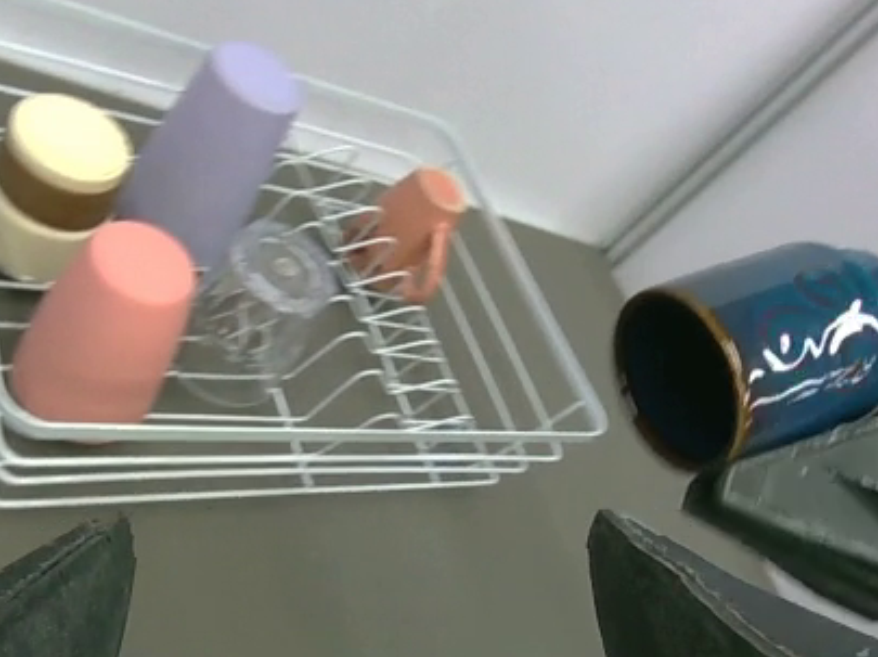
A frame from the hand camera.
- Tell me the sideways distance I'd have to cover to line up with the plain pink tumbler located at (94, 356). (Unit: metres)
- I need to move sideways to line up with the plain pink tumbler located at (94, 356), and the move is 0.126 metres to the left.
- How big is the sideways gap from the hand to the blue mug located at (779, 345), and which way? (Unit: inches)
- Laterally, the blue mug located at (779, 345) lies away from the gripper tips by 4.9 inches to the right.
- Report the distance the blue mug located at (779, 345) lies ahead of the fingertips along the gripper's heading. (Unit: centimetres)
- The along-axis distance from the fingertips to the blue mug located at (779, 345) works out to 9.8 centimetres.
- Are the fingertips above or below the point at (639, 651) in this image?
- In the image, the fingertips are above the point at (639, 651).
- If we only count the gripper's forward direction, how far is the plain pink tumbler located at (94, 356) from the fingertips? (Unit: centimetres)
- Looking down the gripper's axis, the fingertips are behind the plain pink tumbler located at (94, 356) by 20.0 centimetres.
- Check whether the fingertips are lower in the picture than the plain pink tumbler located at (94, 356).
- Yes.
